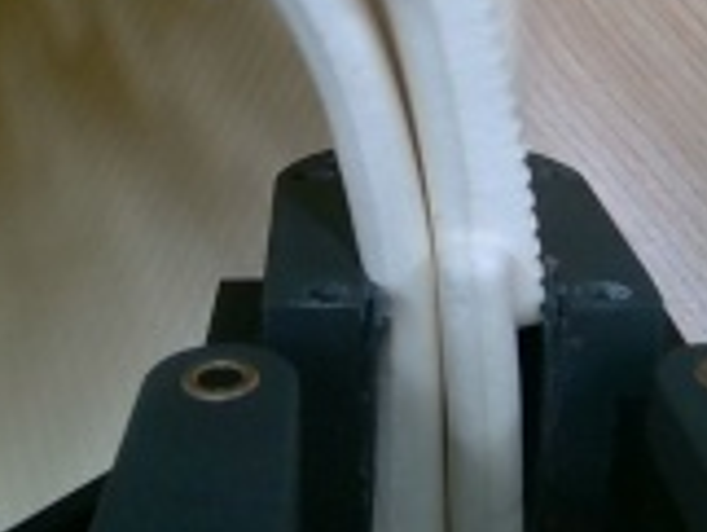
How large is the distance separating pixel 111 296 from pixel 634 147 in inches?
3.73

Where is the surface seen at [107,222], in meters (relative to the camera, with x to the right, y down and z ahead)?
(-0.045, -0.008, 0.175)

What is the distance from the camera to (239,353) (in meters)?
0.074

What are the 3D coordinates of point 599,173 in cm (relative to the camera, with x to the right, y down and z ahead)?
(4.2, -1.6, 16.4)

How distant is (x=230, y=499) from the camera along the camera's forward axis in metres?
0.060

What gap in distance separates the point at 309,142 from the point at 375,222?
0.098m

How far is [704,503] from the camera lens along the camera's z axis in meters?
0.063

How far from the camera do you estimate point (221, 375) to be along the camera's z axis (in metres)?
0.073

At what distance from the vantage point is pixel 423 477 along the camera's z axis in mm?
81

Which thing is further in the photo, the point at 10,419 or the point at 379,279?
the point at 10,419

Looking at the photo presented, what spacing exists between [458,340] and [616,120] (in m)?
0.101

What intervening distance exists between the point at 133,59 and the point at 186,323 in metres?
0.057

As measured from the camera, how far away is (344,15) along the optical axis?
0.255 feet

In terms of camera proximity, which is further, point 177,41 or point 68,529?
point 177,41

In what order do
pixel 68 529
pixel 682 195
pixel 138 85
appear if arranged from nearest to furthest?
pixel 68 529, pixel 682 195, pixel 138 85

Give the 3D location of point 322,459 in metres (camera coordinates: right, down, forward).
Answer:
(-0.002, 0.015, 0.078)

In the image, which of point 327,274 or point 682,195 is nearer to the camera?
point 327,274

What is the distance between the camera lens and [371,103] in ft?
0.257

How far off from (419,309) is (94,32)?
0.435 feet

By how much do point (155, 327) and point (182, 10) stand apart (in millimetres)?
66

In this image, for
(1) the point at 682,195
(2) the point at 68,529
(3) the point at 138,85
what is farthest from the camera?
(3) the point at 138,85

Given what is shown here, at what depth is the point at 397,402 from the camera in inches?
3.17

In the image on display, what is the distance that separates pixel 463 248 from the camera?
0.079 metres
